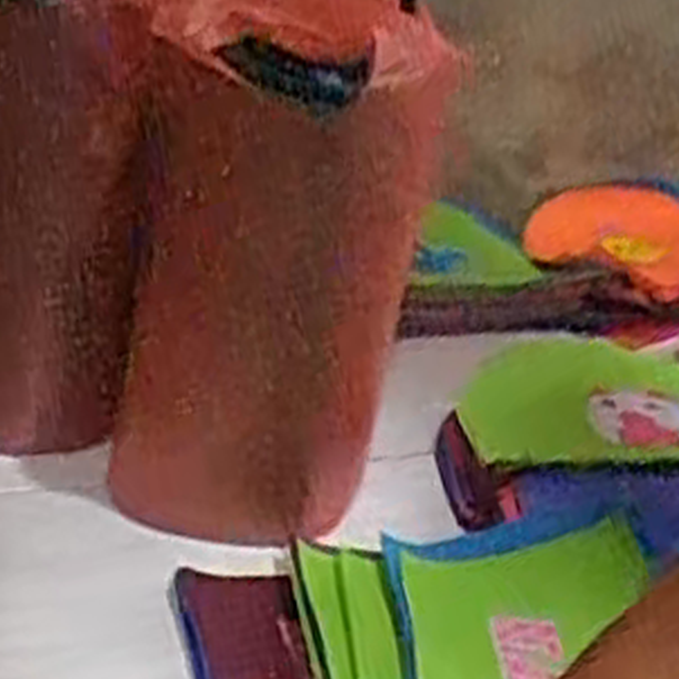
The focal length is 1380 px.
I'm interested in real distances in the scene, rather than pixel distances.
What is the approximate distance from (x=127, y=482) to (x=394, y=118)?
1.143 feet

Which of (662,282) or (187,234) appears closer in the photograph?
(187,234)

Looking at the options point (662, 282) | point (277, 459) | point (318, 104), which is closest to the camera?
point (318, 104)

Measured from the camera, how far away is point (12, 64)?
0.68m

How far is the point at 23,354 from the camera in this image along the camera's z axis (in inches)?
38.05

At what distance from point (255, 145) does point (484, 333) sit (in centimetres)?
49.0

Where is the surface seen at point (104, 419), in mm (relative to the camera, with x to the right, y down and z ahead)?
(-182, 62, 1059)

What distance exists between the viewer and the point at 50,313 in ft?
3.09

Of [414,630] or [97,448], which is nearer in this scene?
[414,630]

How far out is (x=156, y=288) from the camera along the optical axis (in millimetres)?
974

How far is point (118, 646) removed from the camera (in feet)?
2.71

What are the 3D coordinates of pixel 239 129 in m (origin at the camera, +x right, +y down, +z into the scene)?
(-0.059, -0.124, 0.822)

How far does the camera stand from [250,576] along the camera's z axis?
902 millimetres

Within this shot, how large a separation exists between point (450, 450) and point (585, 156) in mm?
514

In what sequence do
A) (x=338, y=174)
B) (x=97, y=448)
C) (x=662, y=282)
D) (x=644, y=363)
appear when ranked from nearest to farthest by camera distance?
1. (x=338, y=174)
2. (x=97, y=448)
3. (x=644, y=363)
4. (x=662, y=282)

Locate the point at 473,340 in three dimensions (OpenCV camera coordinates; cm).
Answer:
(12.1, 0.1, 125.3)

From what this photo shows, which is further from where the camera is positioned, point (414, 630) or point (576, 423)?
point (576, 423)

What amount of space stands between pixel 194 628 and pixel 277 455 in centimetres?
36.3

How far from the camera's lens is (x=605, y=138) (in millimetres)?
1519

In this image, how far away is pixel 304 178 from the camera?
929 mm

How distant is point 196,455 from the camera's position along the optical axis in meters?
1.11

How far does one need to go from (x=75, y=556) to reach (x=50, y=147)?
0.945 feet

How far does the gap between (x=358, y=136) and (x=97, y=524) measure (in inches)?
12.55
